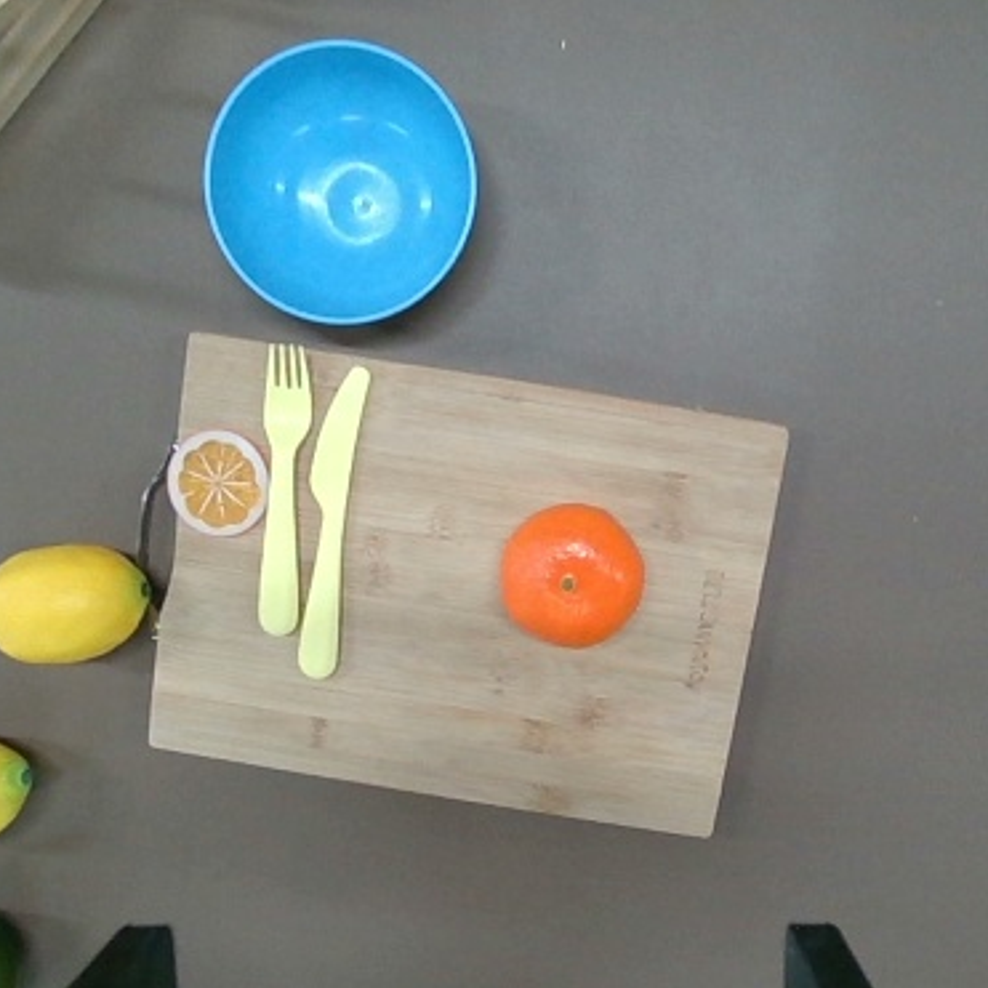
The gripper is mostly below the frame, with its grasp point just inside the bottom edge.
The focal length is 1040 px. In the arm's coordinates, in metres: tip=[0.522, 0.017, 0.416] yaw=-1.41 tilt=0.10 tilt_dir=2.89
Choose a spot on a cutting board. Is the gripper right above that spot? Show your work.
Cutting board: at (448, 704)
Spot straight below the gripper: (557, 553)
Gap right in the picture ≈ -0.065 m
Gap up in the picture ≈ -0.095 m
Picture right, in the arm's axes = (cos(yaw), sin(yaw)) = (cos(-1.41), sin(-1.41)) = (0.160, -0.987)
Picture up, in the arm's axes = (-sin(yaw), cos(yaw)) = (0.987, 0.160)
Move = gap right × picture right + gap up × picture up = -0.065 × (0.160, -0.987) + (-0.095) × (0.987, 0.160) = (-0.104, 0.049) m
Goal = tip + move = (0.522, 0.017) + (-0.104, 0.049) = (0.418, 0.066) m
Distance to move = √((-0.104)² + 0.049²) = 0.115 m
Lined up (within 0.02 m)? 0.115 ≥ 0.02, so no
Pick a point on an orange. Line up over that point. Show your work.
Orange: at (573, 573)
Spot straight below the gripper: (557, 553)
Gap right in the picture ≈ 0.008 m
Gap up in the picture ≈ -0.010 m
Picture right, in the arm's axes = (cos(yaw), sin(yaw)) = (cos(-1.41), sin(-1.41)) = (0.160, -0.987)
Picture up, in the arm's axes = (-sin(yaw), cos(yaw)) = (0.987, 0.160)
Move = gap right × picture right + gap up × picture up = 0.008 × (0.160, -0.987) + (-0.010) × (0.987, 0.160) = (-0.009, -0.009) m
Goal = tip + move = (0.522, 0.017) + (-0.009, -0.009) = (0.513, 0.008) m
Distance to move = √((-0.009)² + (-0.009)²) = 0.013 m
Lined up before the move (within 0.02 m)? 0.013 < 0.02, so yes
